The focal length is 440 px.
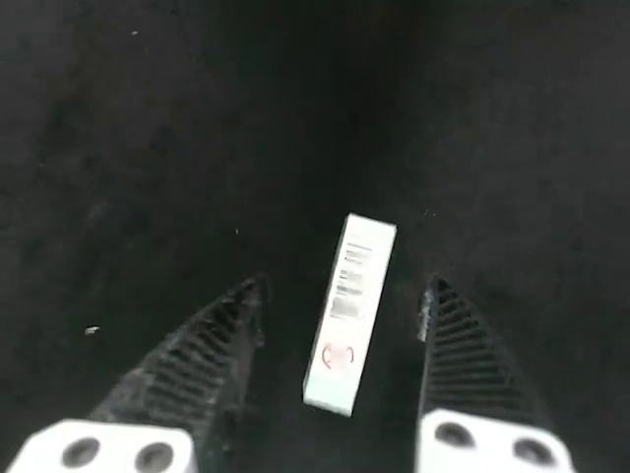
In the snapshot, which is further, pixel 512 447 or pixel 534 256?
pixel 534 256

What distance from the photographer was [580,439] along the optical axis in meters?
0.169

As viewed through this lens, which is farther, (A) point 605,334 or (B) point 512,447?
(A) point 605,334

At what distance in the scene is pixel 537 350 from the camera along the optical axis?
17.3 cm

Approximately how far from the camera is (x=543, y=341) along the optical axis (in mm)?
174

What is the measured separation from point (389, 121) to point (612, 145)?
9.4 centimetres

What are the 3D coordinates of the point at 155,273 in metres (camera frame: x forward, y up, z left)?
(0.174, -0.014, 0.066)

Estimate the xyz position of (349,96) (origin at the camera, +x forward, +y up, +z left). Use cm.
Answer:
(18.7, 5.9, -1.1)

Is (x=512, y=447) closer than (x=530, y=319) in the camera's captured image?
Yes

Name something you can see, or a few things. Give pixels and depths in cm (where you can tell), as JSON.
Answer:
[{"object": "white eraser", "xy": [349, 310]}, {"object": "black table", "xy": [119, 129], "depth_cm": 18.3}]

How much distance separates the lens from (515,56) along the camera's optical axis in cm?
19.1

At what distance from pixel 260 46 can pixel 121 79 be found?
6.0 centimetres

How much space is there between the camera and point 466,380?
3.64 inches

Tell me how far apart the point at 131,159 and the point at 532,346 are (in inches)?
6.92

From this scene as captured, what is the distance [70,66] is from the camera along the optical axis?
0.613 ft

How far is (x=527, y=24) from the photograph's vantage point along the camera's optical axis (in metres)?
0.194

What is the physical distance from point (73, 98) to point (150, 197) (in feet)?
0.178

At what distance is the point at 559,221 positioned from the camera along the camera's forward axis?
181mm
